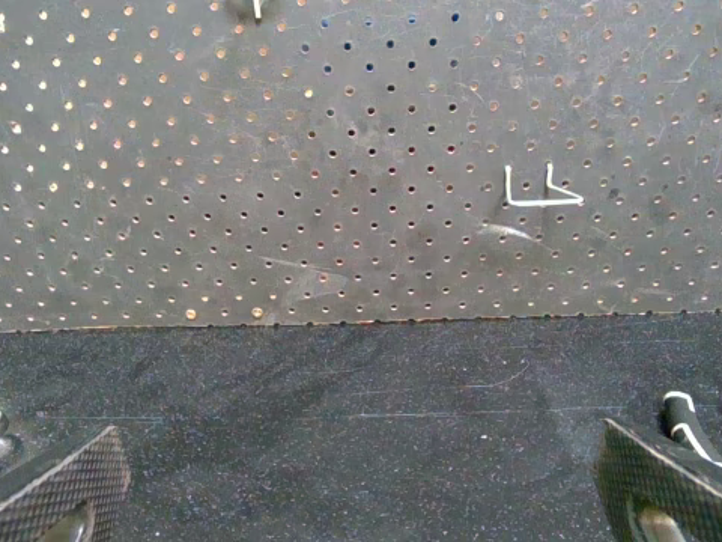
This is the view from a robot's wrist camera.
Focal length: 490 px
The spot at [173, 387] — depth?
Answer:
32.6 cm
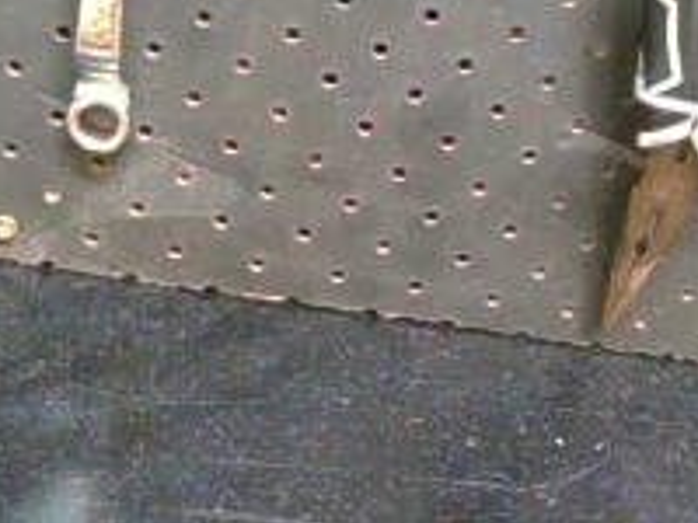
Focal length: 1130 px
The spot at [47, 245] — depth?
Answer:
37.3 cm
